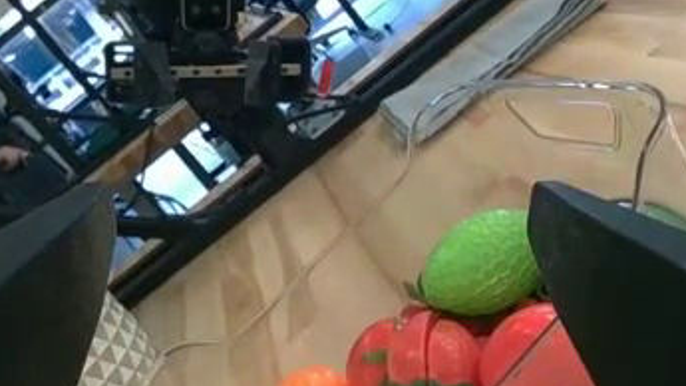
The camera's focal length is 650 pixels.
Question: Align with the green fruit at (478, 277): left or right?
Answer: right

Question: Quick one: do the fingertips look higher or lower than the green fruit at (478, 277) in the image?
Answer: higher

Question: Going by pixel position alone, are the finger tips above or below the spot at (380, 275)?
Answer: above

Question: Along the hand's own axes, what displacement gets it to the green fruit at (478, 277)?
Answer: right: 83mm, down: 131mm, forward: 162mm

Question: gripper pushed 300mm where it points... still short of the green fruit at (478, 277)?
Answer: nope

